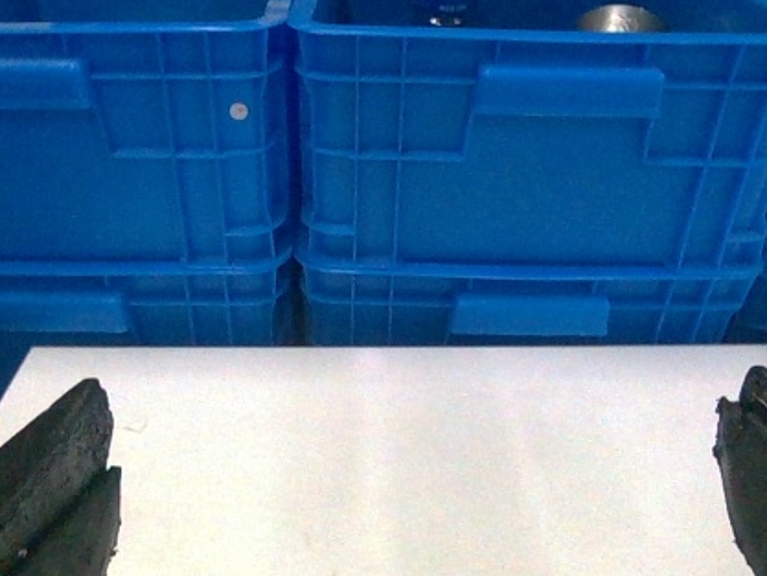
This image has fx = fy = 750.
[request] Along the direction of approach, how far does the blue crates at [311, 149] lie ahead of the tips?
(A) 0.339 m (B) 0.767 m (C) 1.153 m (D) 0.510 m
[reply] (A)
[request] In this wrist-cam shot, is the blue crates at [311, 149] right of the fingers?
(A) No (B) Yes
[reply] (A)
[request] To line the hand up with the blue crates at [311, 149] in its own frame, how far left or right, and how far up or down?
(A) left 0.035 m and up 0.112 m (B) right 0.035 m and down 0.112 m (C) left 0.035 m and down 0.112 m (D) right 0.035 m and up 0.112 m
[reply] (C)
